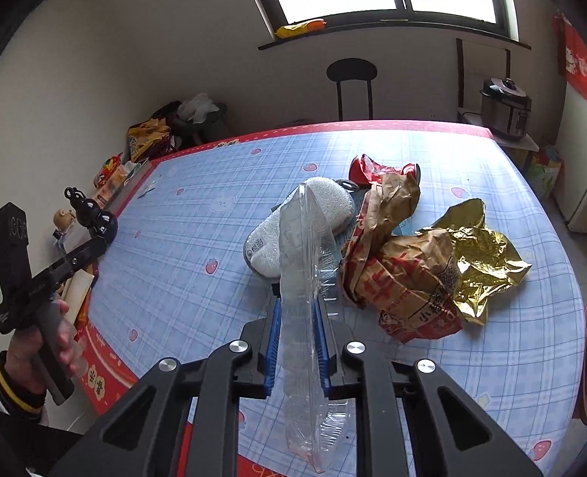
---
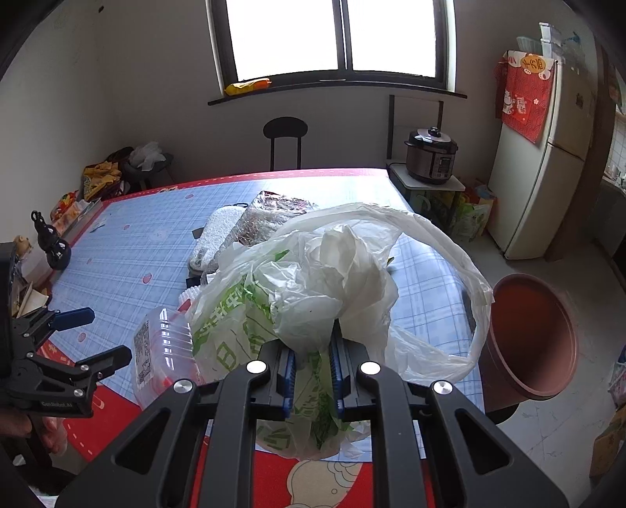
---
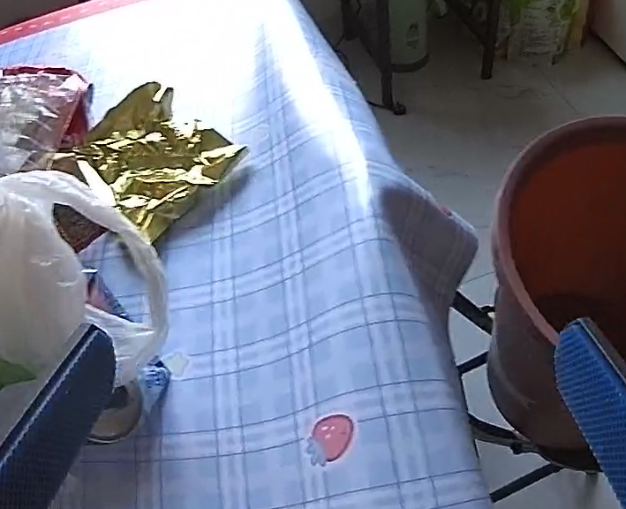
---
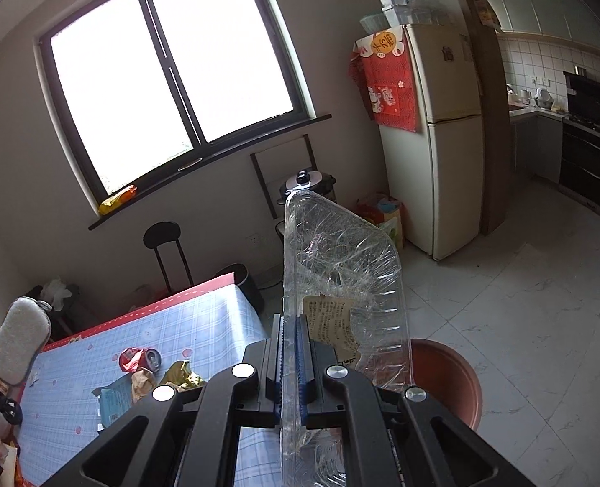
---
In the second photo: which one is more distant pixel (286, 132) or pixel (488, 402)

pixel (286, 132)

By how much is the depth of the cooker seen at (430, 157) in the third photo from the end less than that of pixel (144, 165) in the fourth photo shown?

26.3 centimetres

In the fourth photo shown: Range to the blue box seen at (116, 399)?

approximately 37.4 centimetres

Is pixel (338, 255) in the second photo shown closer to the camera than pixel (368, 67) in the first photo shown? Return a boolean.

true

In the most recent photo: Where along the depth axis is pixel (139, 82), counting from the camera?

approximately 103.9 centimetres

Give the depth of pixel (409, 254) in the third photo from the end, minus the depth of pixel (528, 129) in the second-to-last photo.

-99.5 centimetres

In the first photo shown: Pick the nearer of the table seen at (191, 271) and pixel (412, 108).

the table seen at (191, 271)

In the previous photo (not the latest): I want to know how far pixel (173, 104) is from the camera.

approximately 47.0 centimetres

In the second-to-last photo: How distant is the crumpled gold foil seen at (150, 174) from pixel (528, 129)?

approximately 120.6 centimetres

